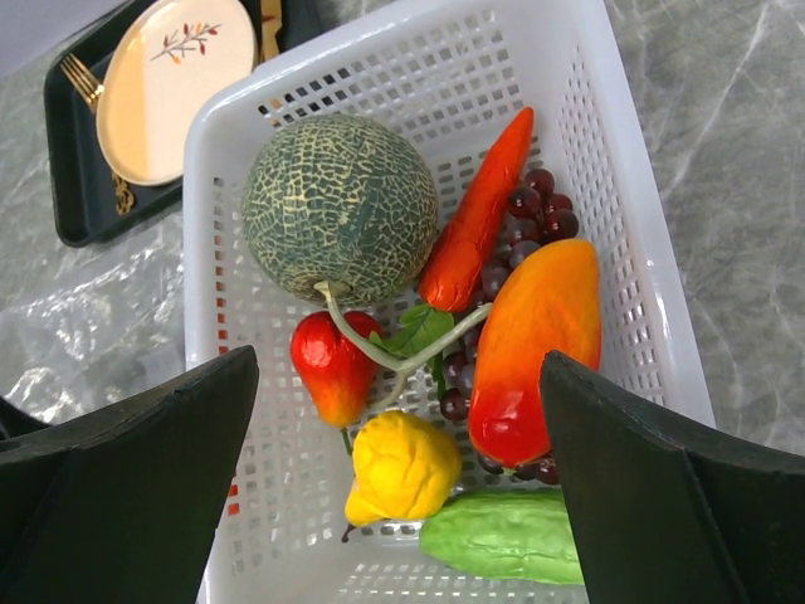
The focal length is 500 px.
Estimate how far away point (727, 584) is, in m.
0.064
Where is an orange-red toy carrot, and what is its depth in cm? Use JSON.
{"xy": [466, 246], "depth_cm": 30.7}
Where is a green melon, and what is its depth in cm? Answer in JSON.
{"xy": [340, 198], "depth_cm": 25.2}
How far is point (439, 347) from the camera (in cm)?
27.9
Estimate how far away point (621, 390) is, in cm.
10.8
